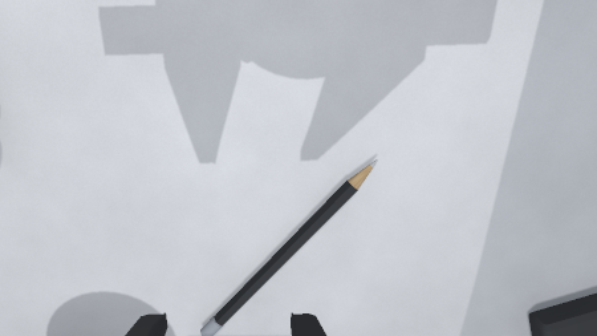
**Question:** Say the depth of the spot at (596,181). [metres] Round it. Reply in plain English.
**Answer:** Along the camera's viewing axis, the spot at (596,181) is 0.19 m out.

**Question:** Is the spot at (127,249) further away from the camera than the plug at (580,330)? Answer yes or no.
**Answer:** no

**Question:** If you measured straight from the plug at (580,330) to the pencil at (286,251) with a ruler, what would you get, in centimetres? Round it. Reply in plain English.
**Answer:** The vector from the plug at (580,330) to the pencil at (286,251) has a length of 15 cm.

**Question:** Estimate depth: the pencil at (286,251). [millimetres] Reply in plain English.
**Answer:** The estimated depth of the pencil at (286,251) from the camera is 175 mm.

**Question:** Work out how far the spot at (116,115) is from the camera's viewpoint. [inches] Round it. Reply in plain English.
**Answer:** The spot at (116,115) lies at roughly 6 in from the camera.

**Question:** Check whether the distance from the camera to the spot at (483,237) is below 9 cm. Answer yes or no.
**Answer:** no

